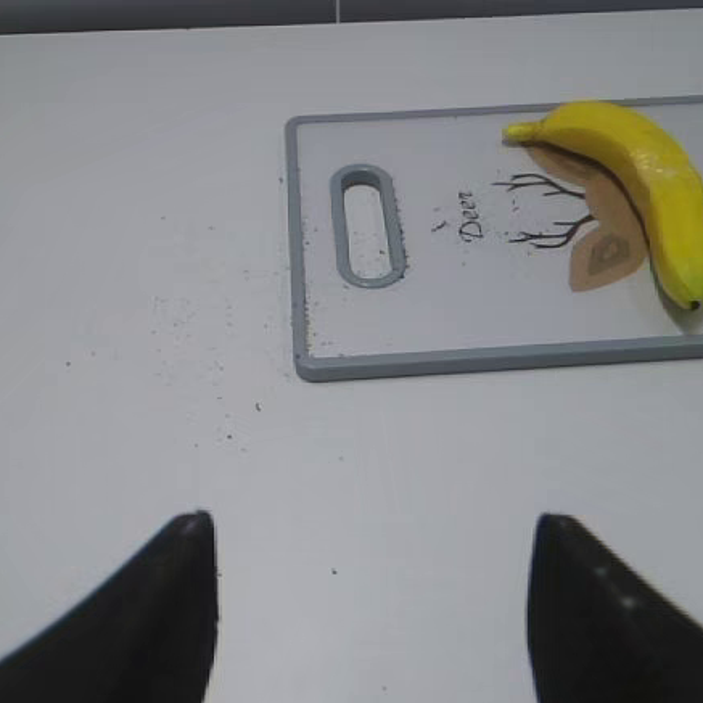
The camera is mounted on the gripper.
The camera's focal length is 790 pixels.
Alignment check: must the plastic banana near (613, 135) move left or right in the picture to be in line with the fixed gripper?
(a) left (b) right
a

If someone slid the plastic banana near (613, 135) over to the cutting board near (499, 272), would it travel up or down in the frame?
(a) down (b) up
a

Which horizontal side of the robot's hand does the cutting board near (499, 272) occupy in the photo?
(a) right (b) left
a

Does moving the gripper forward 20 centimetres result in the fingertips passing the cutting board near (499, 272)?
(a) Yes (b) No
b

